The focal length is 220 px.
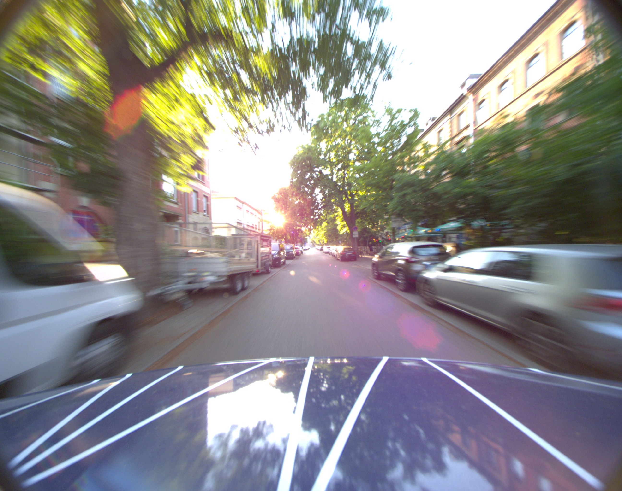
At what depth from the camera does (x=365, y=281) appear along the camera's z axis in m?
9.99

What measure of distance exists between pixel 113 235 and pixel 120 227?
0.62ft

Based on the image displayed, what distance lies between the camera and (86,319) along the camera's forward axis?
235cm

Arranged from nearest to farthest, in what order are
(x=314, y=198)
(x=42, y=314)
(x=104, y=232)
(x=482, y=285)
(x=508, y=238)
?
(x=42, y=314) < (x=482, y=285) < (x=104, y=232) < (x=508, y=238) < (x=314, y=198)

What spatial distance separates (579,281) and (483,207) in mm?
9024

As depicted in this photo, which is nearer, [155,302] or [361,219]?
[155,302]

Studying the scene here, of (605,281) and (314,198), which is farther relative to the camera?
(314,198)

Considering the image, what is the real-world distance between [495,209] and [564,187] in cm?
388

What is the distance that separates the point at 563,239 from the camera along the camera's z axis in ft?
28.4

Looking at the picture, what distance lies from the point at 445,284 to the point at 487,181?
21.3 feet

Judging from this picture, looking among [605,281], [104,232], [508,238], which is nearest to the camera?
[605,281]

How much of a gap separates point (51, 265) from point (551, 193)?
10.2 meters

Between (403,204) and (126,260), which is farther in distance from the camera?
(403,204)

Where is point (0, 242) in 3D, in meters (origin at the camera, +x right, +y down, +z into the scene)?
(-2.44, -0.04, 1.71)

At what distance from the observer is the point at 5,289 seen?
1714mm

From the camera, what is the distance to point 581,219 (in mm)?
6376

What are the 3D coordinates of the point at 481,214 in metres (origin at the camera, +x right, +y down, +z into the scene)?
(7.48, -1.48, 9.62)

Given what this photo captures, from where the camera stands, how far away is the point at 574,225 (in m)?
6.62

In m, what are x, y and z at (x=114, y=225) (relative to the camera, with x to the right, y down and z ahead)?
(-3.89, -0.44, 4.31)

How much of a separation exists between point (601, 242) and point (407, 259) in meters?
5.45

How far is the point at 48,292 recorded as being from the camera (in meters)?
2.05

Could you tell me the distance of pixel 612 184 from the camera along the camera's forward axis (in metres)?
5.41

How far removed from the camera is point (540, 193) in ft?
23.7
